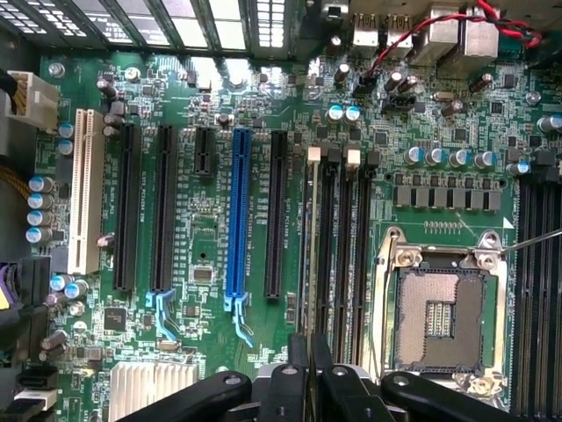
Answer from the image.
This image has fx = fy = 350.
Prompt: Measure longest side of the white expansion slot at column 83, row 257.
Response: 8.6 cm.

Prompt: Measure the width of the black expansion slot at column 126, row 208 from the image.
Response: 1.2 cm.

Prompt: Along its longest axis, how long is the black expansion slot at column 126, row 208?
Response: 8.9 cm.

